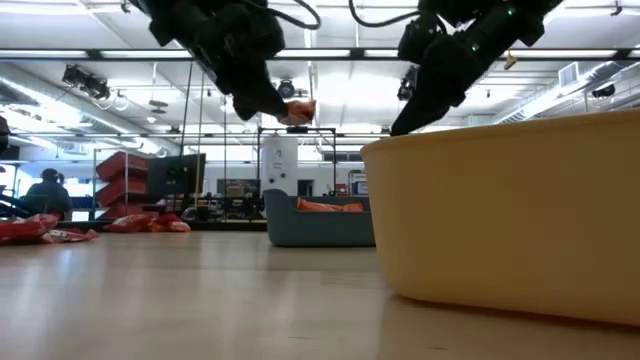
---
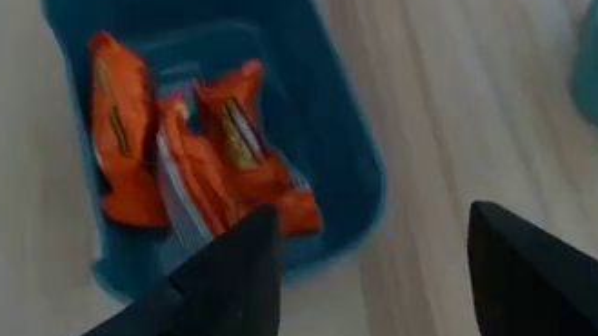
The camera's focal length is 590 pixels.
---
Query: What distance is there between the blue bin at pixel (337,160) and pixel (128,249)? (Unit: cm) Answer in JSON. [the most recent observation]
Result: {"estimate_cm": 8.9}
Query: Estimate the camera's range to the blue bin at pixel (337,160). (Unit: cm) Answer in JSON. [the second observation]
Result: {"estimate_cm": 24.3}
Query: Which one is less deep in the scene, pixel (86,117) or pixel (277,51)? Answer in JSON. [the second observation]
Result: {"estimate": "pixel (86,117)"}
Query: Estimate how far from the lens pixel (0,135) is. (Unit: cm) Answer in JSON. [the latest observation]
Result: {"estimate_cm": 27.0}
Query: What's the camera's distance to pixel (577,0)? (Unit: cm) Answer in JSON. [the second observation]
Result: {"estimate_cm": 31.7}
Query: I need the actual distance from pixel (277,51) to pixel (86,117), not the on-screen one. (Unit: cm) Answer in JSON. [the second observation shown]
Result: {"estimate_cm": 9.5}
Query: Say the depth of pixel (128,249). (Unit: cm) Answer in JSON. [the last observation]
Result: {"estimate_cm": 23.3}
